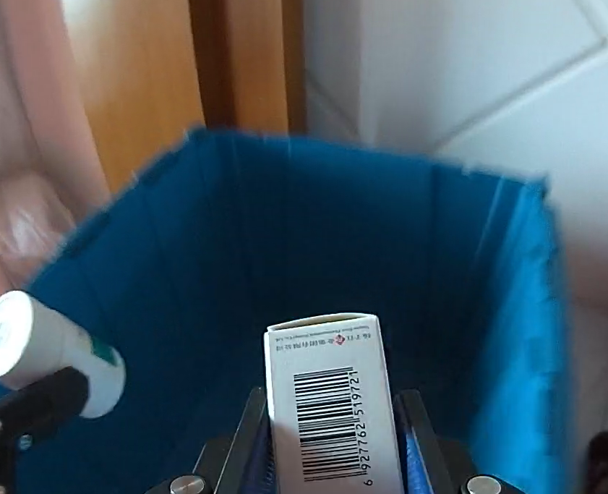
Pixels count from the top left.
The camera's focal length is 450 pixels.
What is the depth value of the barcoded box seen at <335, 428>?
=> Around 9.8 centimetres.
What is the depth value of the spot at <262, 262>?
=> Around 59.9 centimetres.
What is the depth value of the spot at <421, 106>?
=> Around 61.1 centimetres.
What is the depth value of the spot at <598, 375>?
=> Around 52.5 centimetres.
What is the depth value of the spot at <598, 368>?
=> Around 53.4 centimetres.
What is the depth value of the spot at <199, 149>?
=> Around 49.2 centimetres.
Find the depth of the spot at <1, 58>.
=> Around 95.5 centimetres.
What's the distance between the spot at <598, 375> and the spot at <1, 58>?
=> Around 152.5 centimetres.
